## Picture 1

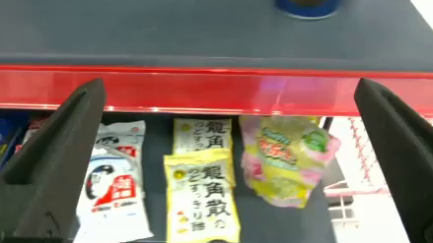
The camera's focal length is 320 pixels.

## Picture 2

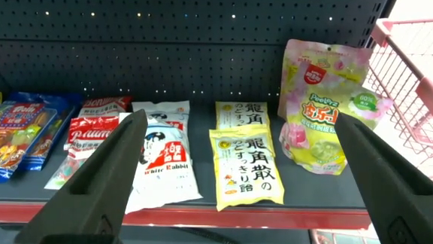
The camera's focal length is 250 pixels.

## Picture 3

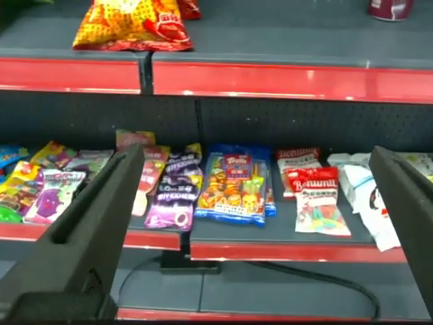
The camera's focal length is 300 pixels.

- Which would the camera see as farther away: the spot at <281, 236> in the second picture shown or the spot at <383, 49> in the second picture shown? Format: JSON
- {"value": "spot at <281, 236> in the second picture shown"}
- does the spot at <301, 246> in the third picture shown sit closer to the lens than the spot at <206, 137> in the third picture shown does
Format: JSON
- {"value": true}
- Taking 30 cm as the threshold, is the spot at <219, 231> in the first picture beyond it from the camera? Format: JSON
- {"value": true}
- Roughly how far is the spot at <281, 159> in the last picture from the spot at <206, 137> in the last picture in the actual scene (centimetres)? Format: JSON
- {"value_cm": 20.6}
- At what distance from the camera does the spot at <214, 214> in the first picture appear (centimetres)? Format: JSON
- {"value_cm": 56.6}
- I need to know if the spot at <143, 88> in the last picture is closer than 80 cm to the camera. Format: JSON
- {"value": true}
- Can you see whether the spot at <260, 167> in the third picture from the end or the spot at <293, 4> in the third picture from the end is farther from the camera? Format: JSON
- {"value": "spot at <260, 167> in the third picture from the end"}
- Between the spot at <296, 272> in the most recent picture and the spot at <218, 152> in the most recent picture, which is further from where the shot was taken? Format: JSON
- {"value": "spot at <296, 272> in the most recent picture"}
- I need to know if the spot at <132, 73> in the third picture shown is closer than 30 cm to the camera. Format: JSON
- {"value": false}
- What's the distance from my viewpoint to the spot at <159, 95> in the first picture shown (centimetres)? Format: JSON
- {"value_cm": 26.1}
